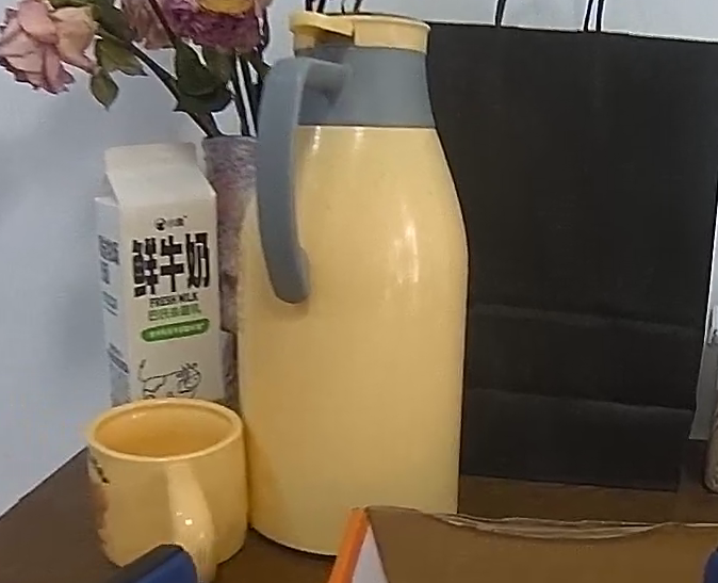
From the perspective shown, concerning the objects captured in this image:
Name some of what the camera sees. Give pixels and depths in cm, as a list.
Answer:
- black paper bag [586, 249]: 54.1 cm
- milk carton [158, 293]: 54.4 cm
- yellow mug [169, 486]: 40.6 cm
- yellow thermos jug [351, 304]: 43.0 cm

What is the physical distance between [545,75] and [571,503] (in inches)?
11.97

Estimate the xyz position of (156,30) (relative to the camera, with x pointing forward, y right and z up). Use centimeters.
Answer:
(60.0, -16.5, 20.9)

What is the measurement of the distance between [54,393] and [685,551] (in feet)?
2.149

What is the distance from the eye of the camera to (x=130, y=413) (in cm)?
49.0

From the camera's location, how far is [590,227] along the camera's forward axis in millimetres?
538

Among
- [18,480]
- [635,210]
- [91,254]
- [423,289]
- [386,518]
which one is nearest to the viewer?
[386,518]

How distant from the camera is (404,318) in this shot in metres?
0.440

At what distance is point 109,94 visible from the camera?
0.533 m

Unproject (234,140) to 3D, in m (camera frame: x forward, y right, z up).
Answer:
(0.567, -0.091, 0.110)

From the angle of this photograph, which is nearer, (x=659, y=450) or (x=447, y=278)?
(x=447, y=278)

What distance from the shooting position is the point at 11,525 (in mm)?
482

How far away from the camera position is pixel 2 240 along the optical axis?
2.548 ft

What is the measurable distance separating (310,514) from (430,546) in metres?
0.101

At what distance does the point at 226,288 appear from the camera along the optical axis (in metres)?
0.583

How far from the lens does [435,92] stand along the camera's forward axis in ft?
1.828

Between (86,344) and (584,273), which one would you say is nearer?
(584,273)

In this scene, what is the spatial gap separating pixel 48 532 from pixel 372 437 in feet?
0.747
